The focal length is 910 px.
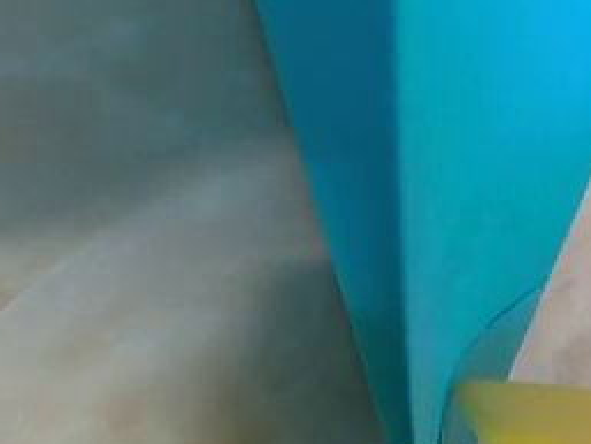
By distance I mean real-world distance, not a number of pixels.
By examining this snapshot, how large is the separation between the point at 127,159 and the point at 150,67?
0.039 feet

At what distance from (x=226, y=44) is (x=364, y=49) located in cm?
1.8

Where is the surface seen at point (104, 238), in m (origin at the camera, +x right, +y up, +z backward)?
(-0.023, -0.002, -0.115)

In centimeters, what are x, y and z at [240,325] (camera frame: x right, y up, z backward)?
(-0.8, -1.5, -13.9)

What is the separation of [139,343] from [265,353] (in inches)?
0.97

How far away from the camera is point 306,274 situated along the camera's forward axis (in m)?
0.142

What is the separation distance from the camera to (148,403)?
0.135m

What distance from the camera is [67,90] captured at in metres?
0.103

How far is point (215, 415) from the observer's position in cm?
14.5

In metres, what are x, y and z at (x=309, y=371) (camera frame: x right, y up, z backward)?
(0.003, -0.025, -0.155)

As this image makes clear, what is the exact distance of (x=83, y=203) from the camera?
4.39 inches

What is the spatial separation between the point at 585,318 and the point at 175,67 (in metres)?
0.144

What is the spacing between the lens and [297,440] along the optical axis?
0.163 meters

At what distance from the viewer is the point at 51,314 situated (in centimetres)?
11.6

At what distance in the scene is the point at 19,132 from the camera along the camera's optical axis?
10.2 cm

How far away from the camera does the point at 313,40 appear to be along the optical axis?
0.115 meters
